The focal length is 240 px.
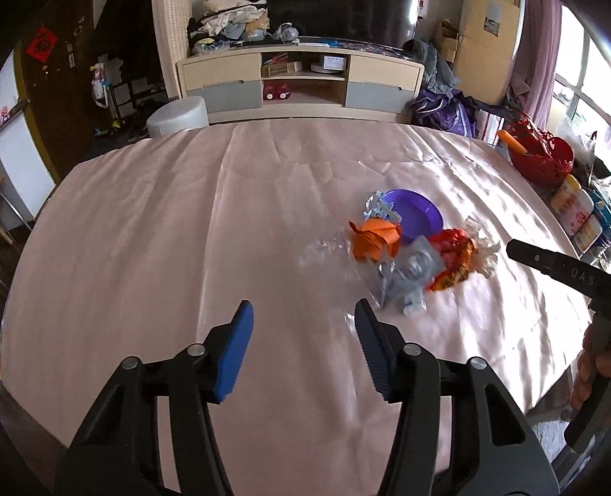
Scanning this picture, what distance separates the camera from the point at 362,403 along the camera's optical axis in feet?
0.45

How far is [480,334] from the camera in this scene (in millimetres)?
165

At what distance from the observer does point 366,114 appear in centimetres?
131.7

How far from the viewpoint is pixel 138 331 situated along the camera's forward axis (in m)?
0.15

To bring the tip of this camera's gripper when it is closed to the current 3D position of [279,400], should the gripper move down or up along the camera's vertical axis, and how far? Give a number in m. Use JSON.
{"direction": "down", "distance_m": 0.073}

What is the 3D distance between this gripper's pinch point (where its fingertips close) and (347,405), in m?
0.08

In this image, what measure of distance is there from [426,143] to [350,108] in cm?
112.5

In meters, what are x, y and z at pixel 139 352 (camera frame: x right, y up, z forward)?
(-0.139, -0.089, 0.144)

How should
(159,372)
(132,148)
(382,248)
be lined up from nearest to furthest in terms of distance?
1. (159,372)
2. (382,248)
3. (132,148)

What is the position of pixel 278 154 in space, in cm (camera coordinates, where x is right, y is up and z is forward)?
(-4.0, 12.9, 31.3)

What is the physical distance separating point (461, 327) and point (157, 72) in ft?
6.30

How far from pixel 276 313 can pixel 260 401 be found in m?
0.07

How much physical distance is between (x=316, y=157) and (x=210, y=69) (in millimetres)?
1228

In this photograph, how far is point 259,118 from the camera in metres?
1.29

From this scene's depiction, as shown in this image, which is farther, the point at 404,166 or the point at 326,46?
the point at 326,46

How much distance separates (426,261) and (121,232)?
1.059 ft

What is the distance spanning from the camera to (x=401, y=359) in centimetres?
7.1

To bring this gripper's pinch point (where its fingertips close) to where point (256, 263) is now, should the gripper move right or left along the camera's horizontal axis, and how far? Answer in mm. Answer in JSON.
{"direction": "left", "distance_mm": 44}

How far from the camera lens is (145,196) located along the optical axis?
0.26 m

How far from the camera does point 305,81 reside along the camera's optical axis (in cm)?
131.3

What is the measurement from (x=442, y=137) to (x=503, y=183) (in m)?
0.16

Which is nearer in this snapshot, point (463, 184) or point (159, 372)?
point (159, 372)

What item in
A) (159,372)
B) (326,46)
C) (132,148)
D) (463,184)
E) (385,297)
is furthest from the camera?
(326,46)

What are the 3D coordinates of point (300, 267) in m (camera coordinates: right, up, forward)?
(-0.006, -0.019, 0.205)

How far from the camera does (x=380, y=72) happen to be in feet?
3.51

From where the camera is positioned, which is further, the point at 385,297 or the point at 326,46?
the point at 326,46

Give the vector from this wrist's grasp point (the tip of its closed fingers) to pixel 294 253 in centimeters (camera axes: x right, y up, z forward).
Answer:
(-1.1, 2.8, 8.3)
